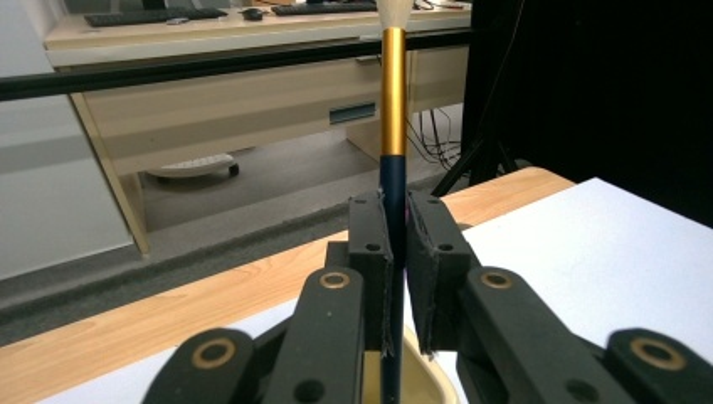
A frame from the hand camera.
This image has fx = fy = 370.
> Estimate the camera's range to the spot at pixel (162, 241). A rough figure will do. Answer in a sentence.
The spot at pixel (162, 241) is at a depth of 1.39m.
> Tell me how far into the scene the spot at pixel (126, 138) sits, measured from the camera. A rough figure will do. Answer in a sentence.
The picture puts the spot at pixel (126, 138) at a depth of 1.15m.
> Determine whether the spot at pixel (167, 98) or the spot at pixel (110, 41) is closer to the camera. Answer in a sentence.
Depth-wise, of the spot at pixel (167, 98) and the spot at pixel (110, 41), the nearer is the spot at pixel (110, 41).
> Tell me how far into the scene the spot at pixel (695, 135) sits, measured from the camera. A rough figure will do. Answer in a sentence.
The spot at pixel (695, 135) is at a depth of 0.97m.
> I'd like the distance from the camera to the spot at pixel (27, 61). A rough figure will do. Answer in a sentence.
The camera depth at the spot at pixel (27, 61) is 0.92m.
